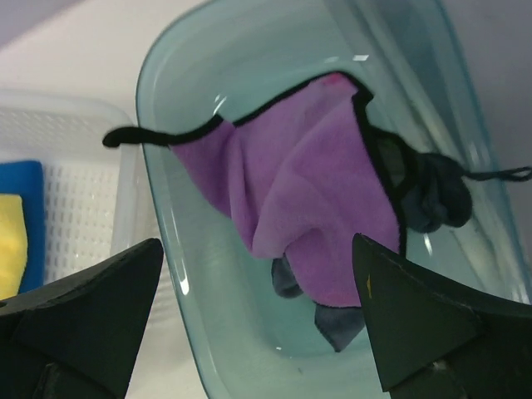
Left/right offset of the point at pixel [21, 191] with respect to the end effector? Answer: left 246 mm
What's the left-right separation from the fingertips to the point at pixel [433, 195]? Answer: right 142 mm
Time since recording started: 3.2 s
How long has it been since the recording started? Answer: 3.2 seconds
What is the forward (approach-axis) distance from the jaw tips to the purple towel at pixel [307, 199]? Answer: roughly 84 mm
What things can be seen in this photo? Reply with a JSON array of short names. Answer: ["purple cloth item with black trim", "pale teal bin", "white basket", "yellow and blue item", "black gripper fingers"]
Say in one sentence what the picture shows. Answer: The picture shows a purple cloth item with black trim lying in a pale teal bin, with two black gripper fingers in the foreground.
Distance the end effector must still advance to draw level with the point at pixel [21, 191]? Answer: roughly 141 mm
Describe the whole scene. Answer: A crumpled purple cloth item with black edging and dark straps or ties lies in a pale teal bin. To the left is a white basket with something yellow and blue in it. Two black gripper fingers reach in from the lower corners of the view.
